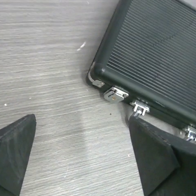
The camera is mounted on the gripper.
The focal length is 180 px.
- What's the depth of the surface at x=192, y=92 in this frame? Use metres. No need to be exact. Answer in a sentence.
- The depth is 0.29 m.
- Is the surface at x=185, y=8 nearer to the camera than the latches seen at x=114, y=94, or the other way round? Tell me briefly.
- the latches seen at x=114, y=94
- what depth is the surface at x=182, y=123 at
Use metres. No need to be exact. Tell me briefly.
- Looks like 0.30 m.
- Please report the distance between the lens and the surface at x=125, y=51. Use metres. No need to be exact. Tell me briefly.
- Estimated at 0.26 m.
- Camera-to-surface at x=168, y=116 range? Use metres. No need to be exact. Tell me briefly.
- Roughly 0.29 m.
- Tell me the distance from the viewpoint to the surface at x=74, y=105. Use metres. No need to be exact. Tell me briefly.
- Maybe 0.28 m.
- Is the surface at x=86, y=60 nearer than 0.2 m to the camera or not? (Y/N)
- N
- What is the Euclidean distance between the latches seen at x=114, y=94 and the surface at x=182, y=123? Use metres. No need to be exact. Tell me briefly.
- Straight line: 0.13 m.
